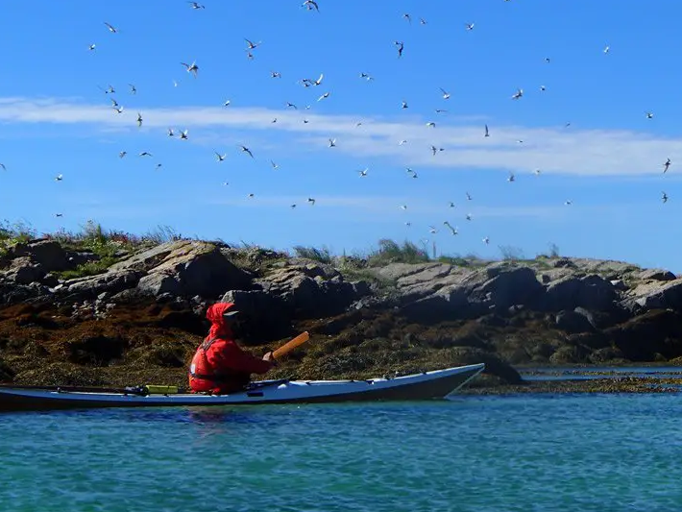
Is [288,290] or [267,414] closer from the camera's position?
[267,414]

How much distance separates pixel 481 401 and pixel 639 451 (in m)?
8.54

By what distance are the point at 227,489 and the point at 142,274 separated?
28588 millimetres

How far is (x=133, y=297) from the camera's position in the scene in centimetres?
4494

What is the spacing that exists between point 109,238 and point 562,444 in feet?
116

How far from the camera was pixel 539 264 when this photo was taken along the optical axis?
60.9 m

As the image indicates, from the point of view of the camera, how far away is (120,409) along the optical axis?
94.5 feet

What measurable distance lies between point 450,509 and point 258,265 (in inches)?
1310

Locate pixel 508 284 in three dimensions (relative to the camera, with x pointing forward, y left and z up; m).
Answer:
(49.69, -6.73, -1.15)

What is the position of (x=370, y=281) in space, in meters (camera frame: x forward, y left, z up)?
(50.77, -1.20, -1.06)

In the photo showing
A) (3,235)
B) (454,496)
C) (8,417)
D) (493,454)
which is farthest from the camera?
(3,235)

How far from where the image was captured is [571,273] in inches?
2070

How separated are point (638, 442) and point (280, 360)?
15708 mm

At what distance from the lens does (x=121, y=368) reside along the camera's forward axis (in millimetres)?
36758

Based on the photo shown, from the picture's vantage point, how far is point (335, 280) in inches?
1866

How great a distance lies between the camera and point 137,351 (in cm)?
3834

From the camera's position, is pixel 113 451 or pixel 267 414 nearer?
pixel 113 451

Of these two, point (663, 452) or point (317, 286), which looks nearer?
point (663, 452)

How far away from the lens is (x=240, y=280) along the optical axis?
46.5 m

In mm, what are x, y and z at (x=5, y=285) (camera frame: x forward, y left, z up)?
(45795, 12495, -1110)

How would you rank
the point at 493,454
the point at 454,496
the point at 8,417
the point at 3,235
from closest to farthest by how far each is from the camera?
the point at 454,496
the point at 493,454
the point at 8,417
the point at 3,235

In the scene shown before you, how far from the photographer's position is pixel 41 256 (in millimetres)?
48708

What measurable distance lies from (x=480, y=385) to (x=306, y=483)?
15634 mm
